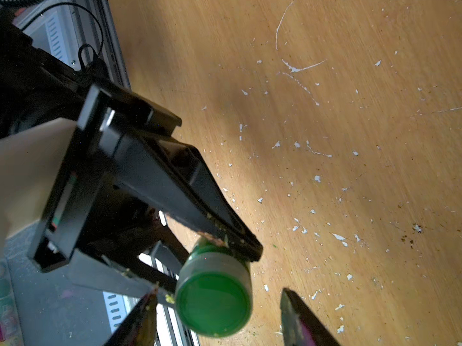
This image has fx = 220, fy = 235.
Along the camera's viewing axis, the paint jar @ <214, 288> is 8.8 centimetres out.
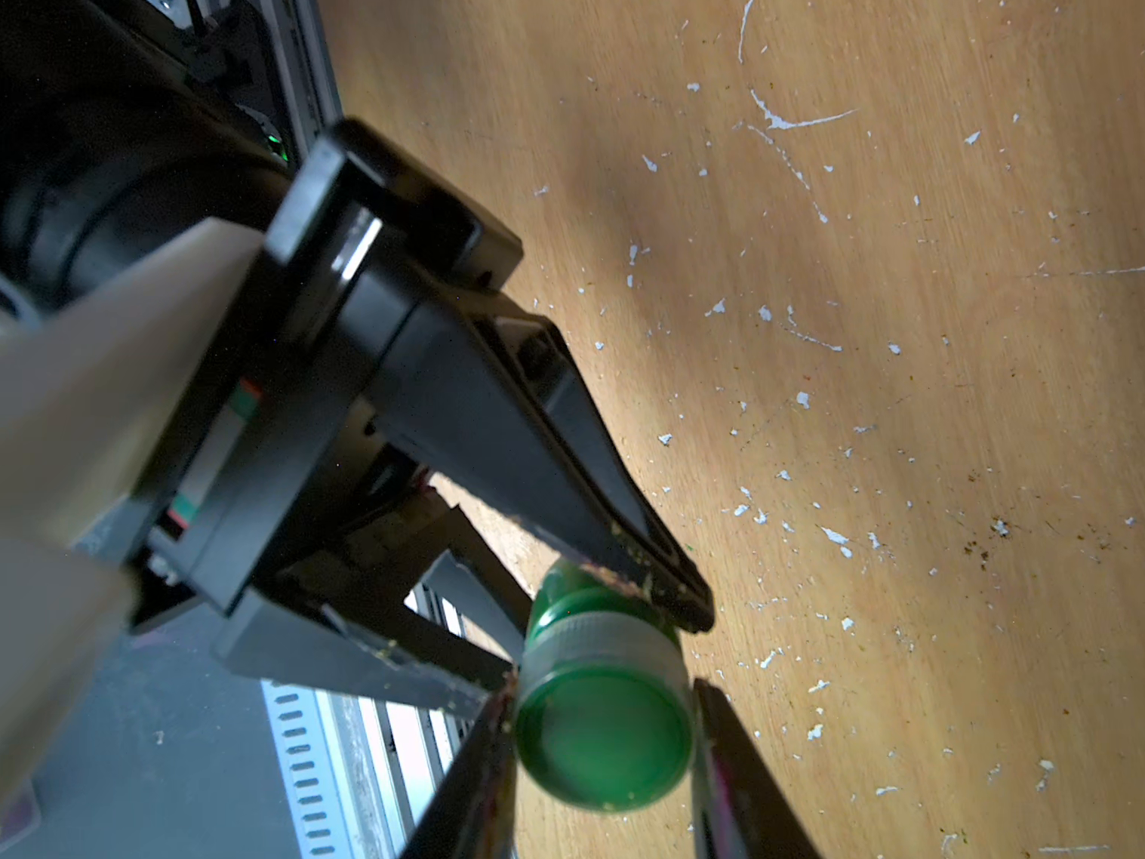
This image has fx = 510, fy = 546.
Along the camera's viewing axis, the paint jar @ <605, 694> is 8.3 centimetres out.
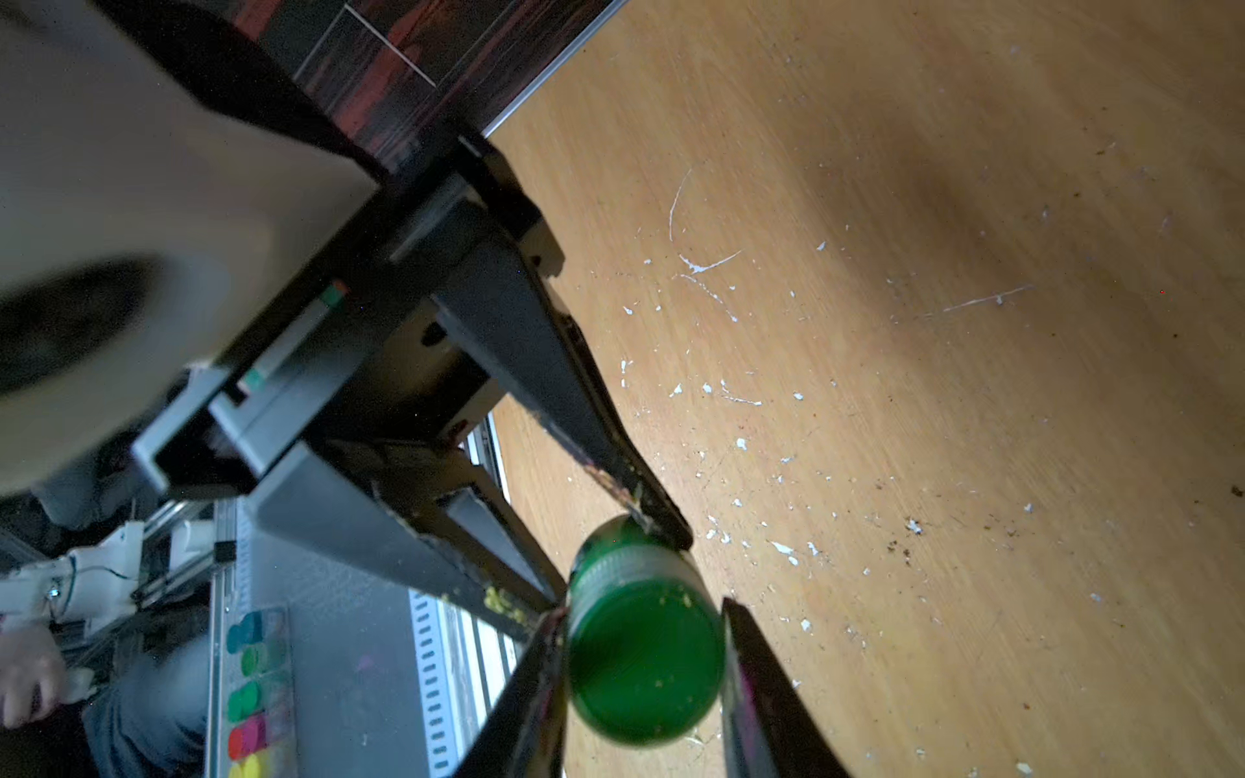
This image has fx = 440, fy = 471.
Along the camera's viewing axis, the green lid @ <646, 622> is 8.1 centimetres out.
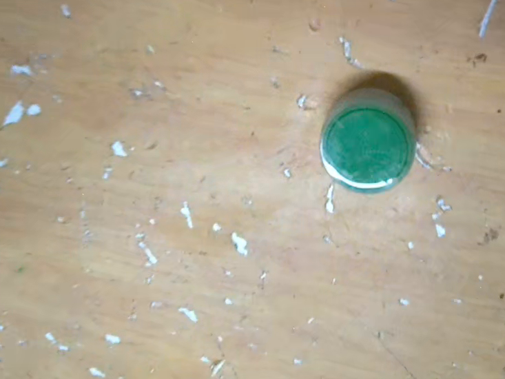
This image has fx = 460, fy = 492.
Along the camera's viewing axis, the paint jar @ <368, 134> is 15.3 centimetres out.
